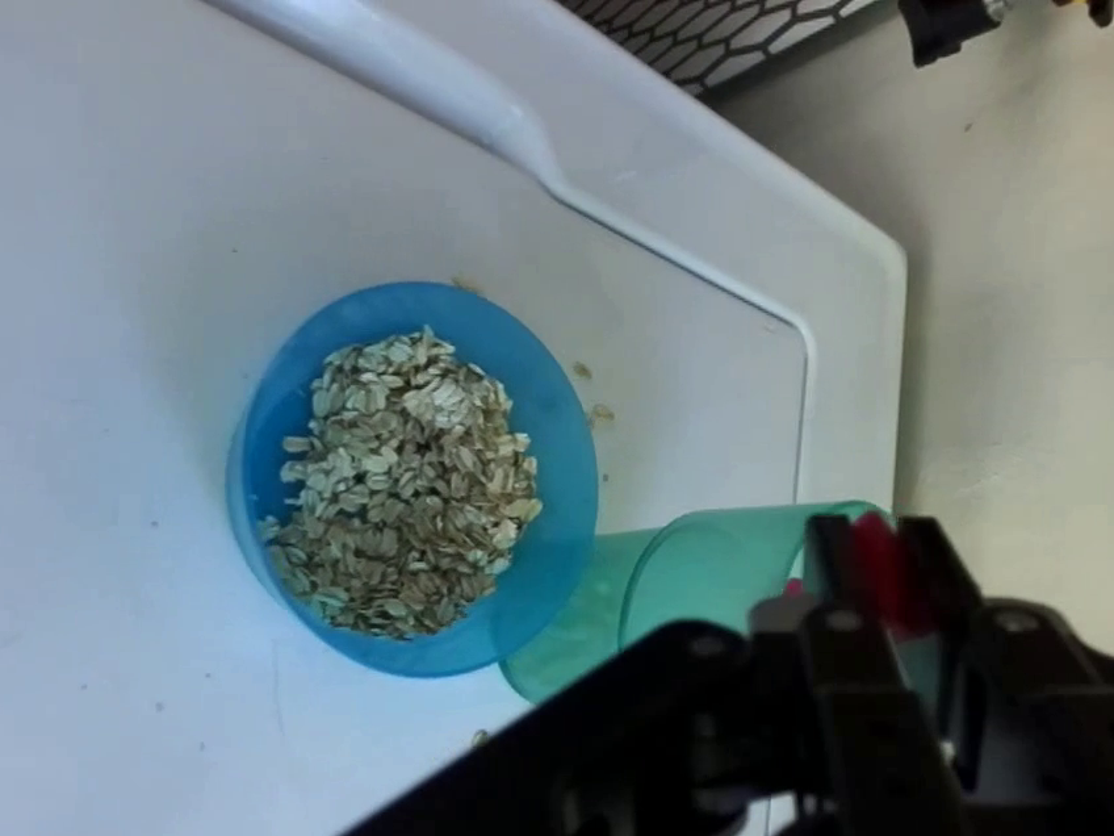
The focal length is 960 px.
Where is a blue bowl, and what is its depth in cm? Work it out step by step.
Position in the image: (386, 310)
Edges: (280, 349), (559, 610)
Span in the image = sqrt((559 - 280)**2 + (610 - 349)**2) = 382 px
Actual span ~ 11.7 cm
Depth = focal length * actual span / span in the image = 960 * 11.7 / 382 = 29.4 cm
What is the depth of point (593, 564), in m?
0.32
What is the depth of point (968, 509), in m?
0.60
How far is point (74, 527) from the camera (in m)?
0.26
